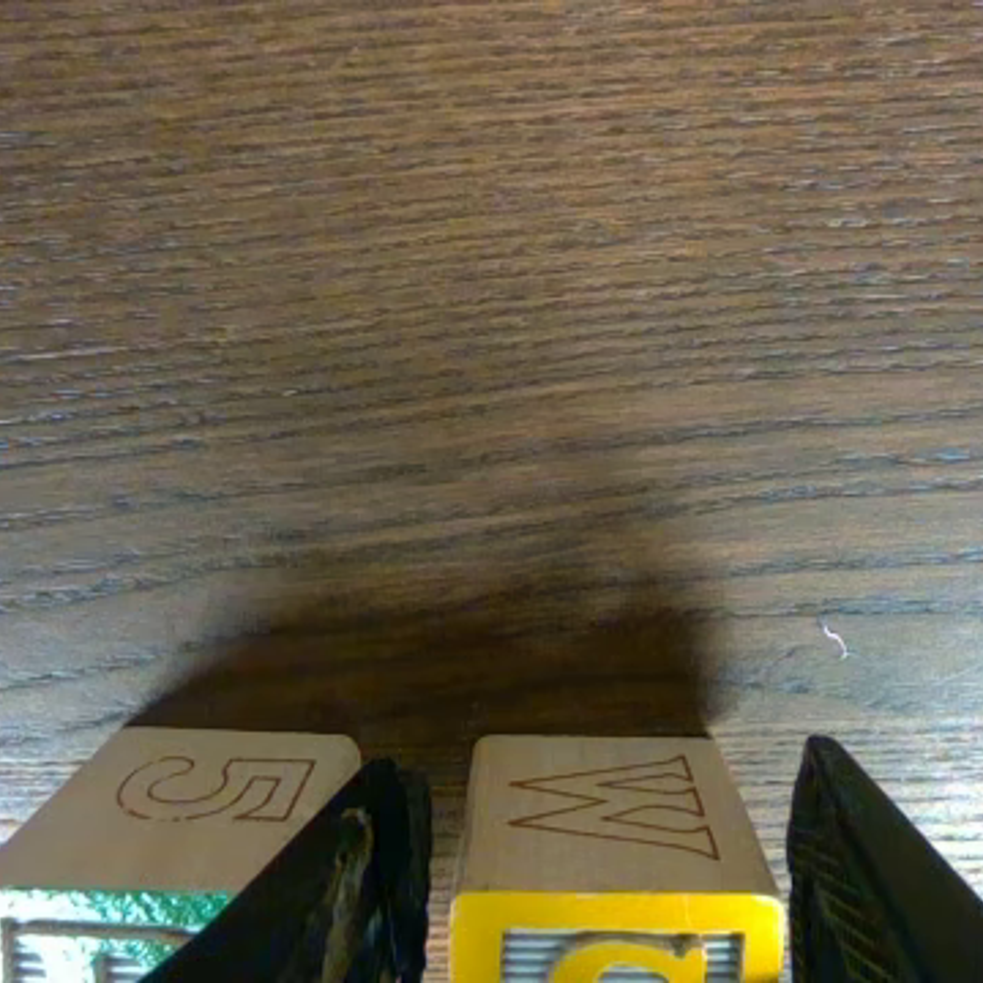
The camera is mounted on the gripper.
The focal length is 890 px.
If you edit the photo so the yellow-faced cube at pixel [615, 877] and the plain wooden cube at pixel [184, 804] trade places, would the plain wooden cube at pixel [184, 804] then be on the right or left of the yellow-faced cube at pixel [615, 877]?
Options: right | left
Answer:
right
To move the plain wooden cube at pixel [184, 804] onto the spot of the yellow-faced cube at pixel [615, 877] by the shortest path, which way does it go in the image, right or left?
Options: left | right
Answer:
right
